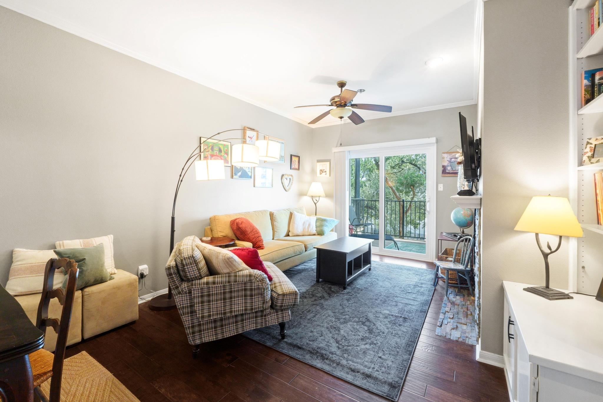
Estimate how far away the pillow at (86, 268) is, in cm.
227.7
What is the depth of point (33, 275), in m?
2.028
